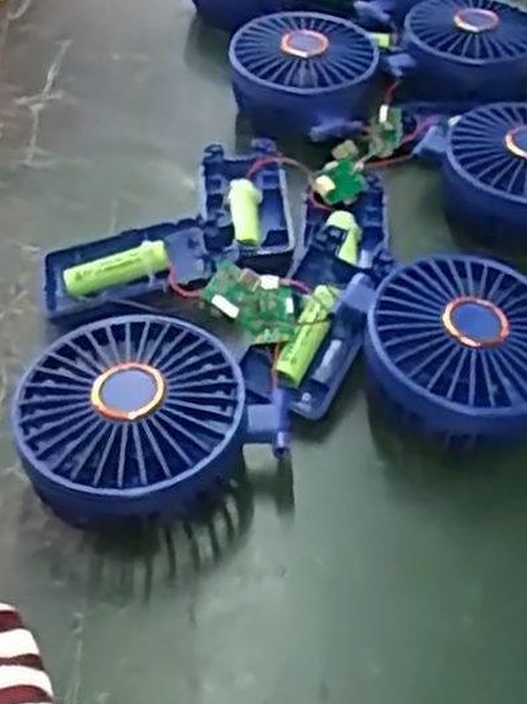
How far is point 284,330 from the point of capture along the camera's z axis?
1.356ft

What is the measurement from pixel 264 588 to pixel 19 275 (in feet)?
0.681

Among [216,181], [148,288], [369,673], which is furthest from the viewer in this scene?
[216,181]

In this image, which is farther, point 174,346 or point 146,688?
point 174,346

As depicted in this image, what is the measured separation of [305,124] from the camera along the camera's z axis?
52.5cm

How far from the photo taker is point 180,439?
0.360m

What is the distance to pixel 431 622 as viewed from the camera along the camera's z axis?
350 millimetres

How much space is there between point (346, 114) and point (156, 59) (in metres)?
0.150

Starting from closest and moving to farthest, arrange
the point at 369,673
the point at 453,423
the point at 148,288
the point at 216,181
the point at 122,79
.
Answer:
the point at 369,673
the point at 453,423
the point at 148,288
the point at 216,181
the point at 122,79

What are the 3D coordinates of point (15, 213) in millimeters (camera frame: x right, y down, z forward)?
(-133, -75, 513)

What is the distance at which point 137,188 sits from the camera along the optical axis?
0.528 m

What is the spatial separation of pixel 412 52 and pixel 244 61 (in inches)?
4.11

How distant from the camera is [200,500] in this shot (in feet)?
1.249

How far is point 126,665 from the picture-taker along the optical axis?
0.348 meters

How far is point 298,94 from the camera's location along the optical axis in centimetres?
53.0

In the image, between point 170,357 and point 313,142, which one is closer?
point 170,357

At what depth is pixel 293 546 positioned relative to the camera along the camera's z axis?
15.08 inches

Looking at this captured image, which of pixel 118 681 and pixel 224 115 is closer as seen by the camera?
pixel 118 681

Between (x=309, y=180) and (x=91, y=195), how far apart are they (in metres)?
0.124

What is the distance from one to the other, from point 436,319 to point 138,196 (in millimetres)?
207

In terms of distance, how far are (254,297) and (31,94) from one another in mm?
248

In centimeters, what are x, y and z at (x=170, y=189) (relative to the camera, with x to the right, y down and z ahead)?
(-5.2, -9.1, 52.7)

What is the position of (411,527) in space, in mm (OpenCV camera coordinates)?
(60, 71, 382)
